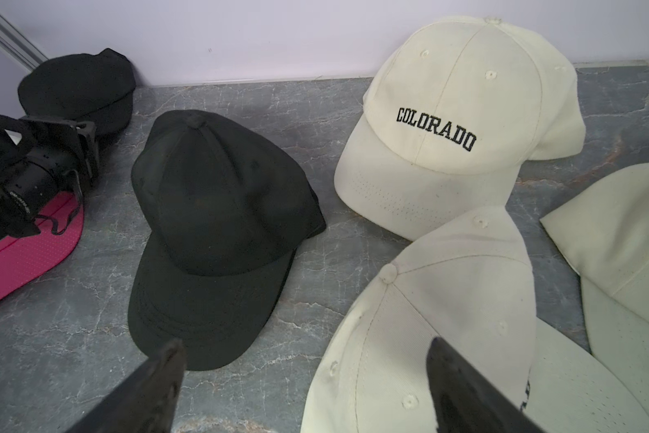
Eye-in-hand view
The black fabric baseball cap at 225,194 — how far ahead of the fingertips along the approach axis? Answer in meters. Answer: 0.151
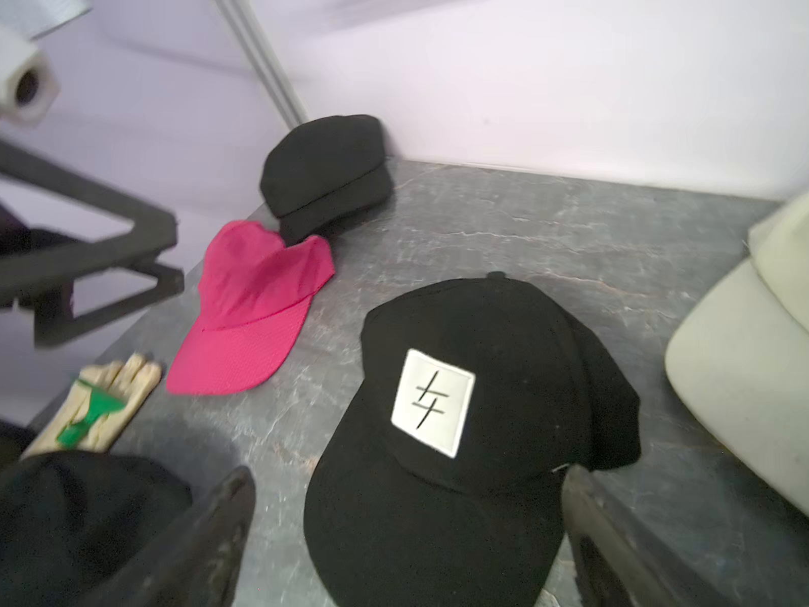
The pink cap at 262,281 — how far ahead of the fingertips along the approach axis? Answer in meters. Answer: 0.278
